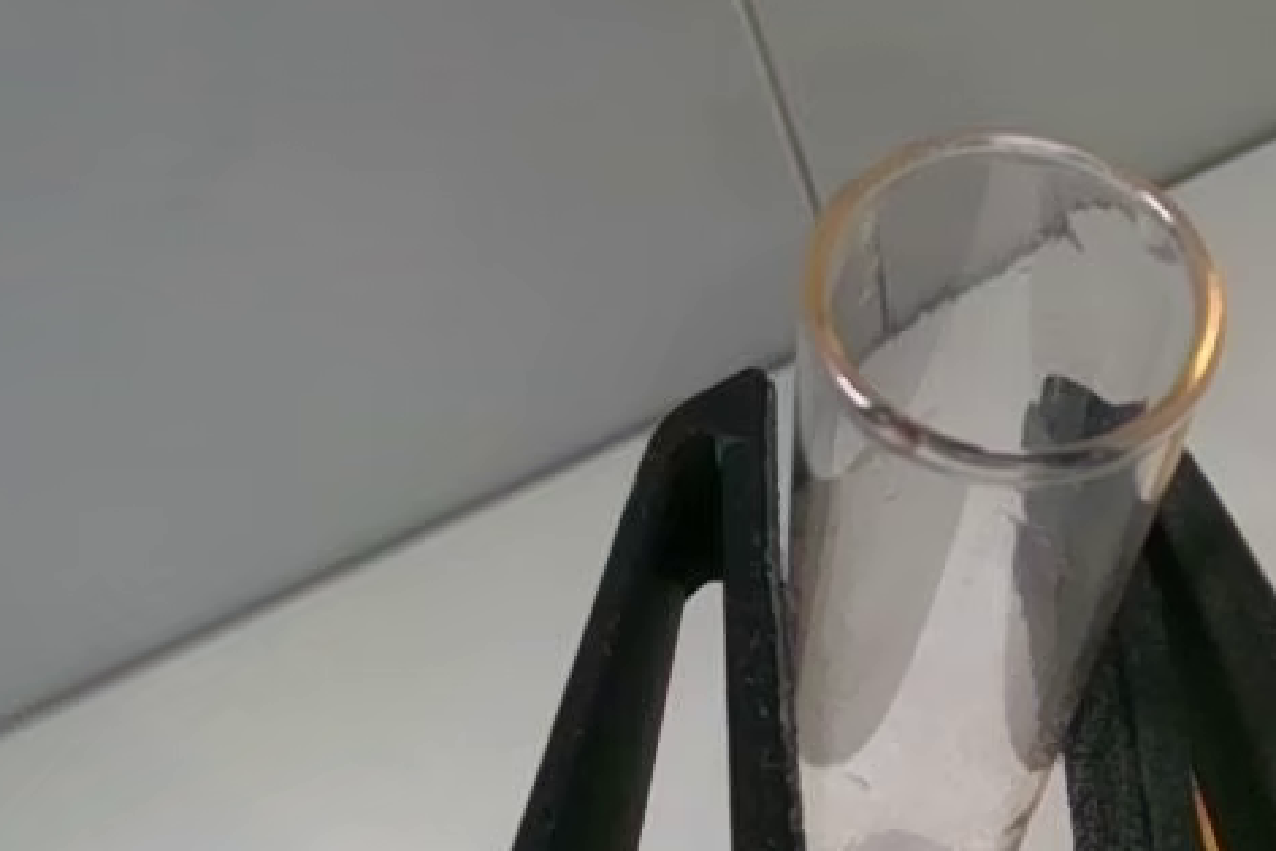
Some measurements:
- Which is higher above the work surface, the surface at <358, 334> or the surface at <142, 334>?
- It's the surface at <142, 334>.
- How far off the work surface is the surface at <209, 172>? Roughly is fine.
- Its height is 6 inches.
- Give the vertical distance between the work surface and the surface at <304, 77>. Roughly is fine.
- It's 6 inches up.
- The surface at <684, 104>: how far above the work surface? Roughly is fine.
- It's 4 inches up.
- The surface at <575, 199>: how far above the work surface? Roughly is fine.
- Its height is 4 inches.
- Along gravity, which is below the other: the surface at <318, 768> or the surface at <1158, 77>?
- The surface at <318, 768> is lower.
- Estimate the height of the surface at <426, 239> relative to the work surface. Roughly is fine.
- Its height is 4 inches.
